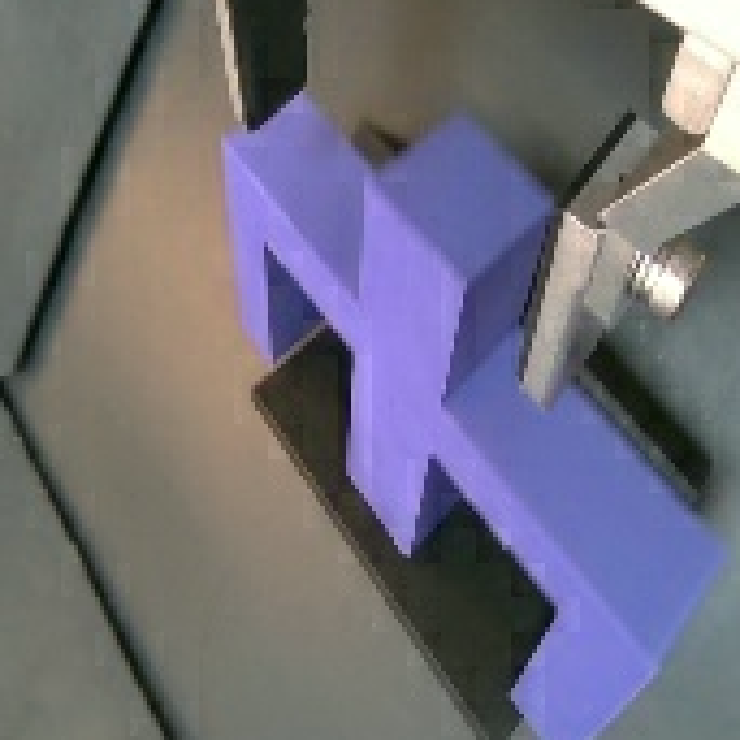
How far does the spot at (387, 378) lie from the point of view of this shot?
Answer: 18 cm
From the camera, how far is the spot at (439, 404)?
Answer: 16 cm
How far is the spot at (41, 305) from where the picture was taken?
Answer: 37 cm
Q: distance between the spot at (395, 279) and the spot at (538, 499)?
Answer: 5 cm
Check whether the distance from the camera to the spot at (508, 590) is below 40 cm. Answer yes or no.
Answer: yes
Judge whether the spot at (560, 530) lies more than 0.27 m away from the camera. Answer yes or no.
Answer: no
